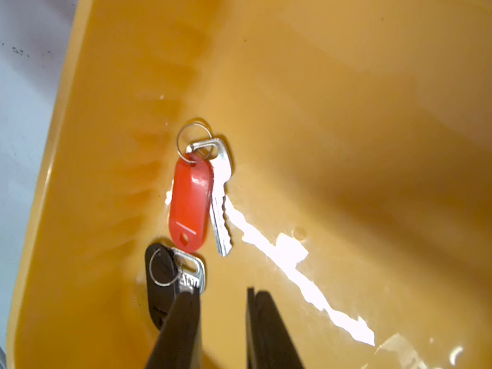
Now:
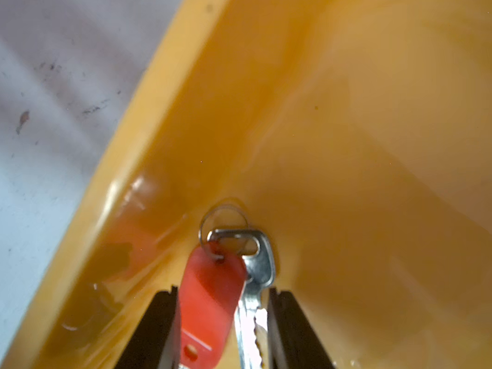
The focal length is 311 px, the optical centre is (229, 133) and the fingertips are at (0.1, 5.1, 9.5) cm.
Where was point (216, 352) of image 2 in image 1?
[199, 235]
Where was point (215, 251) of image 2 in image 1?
[190, 158]
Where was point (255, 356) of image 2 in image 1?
[225, 235]
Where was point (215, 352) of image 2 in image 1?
[199, 235]
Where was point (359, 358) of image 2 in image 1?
[299, 227]
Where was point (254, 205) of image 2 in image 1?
[213, 119]
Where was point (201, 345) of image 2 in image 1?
[189, 232]
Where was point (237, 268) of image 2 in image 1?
[207, 169]
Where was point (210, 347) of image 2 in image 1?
[195, 232]
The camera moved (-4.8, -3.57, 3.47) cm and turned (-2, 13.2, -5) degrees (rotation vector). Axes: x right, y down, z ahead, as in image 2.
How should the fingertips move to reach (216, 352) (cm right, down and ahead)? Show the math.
In image 1: (199, 235)
Lens distortion: small
Without the rotation = (199, 235) rotated by (2, -13.2, 5) degrees = (116, 222)
Shift in y = 222 − 352 = -130 px
Pixels from centre = 222 − 133 = 89 px
Depth = (focal length × move down − pixels from centre × move ahead) / shift = (311 × (-3.57) − 89 × 3.47) / (-130) = (-1110.27 − 308.83) / (-130) = -1419.1 / (-130) = 10.9 cm
Right of the camera ≈ -0.5 cm
Down from the camera ≈ 7.2 cm
From the fingertips = (right, down, depth) − fingertips = (-0.5, 7.2, 10.9) − (0.1, 5.1, 9.5) = (-0.6, 2.1, 1.4) cm
If I closed now, would that point be between the fingertips? no
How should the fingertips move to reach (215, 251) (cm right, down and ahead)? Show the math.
In image 1: (190, 158)
Lens distortion: small
Without the rotation = (190, 158) rotated by (2, -13.2, 5) degrees = (112, 141)
Shift in y = 141 − 251 = -110 px
Pixels from centre = 141 − 133 = 8 px
Depth = (focal length × move down − pixels from centre × move ahead) / shift = (311 × (-3.57) − 8 × 3.47) / (-110) = (-1110.27 − 27.76) / (-110) = -1138.03 / (-110) = 10.3 cm
Right of the camera ≈ -0.5 cm
Down from the camera ≈ 3.7 cm
From the fingertips = (right, down, depth) − fingertips = (-0.5, 3.7, 10.3) − (0.1, 5.1, 9.5) = (-0.6, -1.4, 0.8) cm
If I closed now, would that point be between the fingertips? maybe
